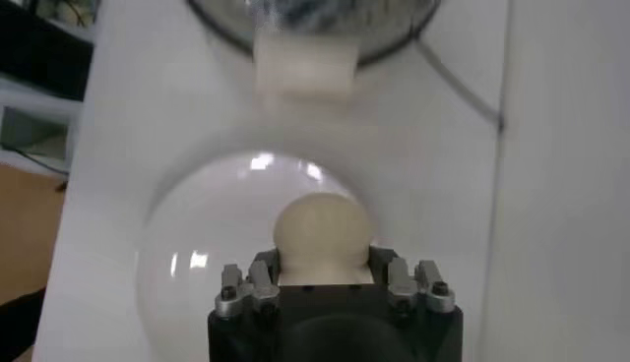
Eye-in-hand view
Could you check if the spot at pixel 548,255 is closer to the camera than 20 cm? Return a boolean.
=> False
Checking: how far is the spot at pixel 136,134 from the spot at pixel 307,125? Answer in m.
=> 0.232 m
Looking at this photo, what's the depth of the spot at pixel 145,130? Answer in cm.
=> The camera is 43.5 cm from the spot at pixel 145,130.
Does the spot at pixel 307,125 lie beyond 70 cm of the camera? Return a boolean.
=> False
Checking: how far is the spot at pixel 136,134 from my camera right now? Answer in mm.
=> Roughly 434 mm from the viewpoint.
